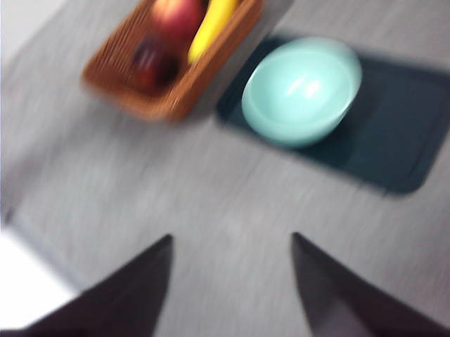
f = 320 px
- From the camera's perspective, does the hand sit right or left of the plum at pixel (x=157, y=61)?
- right
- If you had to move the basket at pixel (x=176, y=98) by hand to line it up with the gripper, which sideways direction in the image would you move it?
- right
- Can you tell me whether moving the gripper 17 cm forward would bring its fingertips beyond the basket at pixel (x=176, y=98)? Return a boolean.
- false
